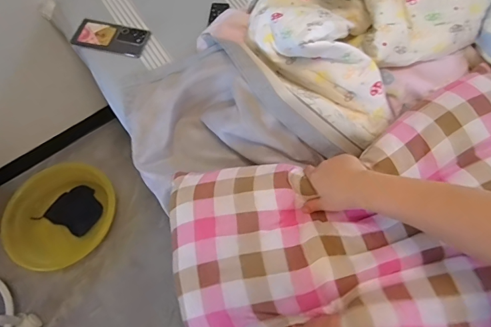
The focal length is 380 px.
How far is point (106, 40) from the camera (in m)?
0.846
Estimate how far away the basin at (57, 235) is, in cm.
108.8
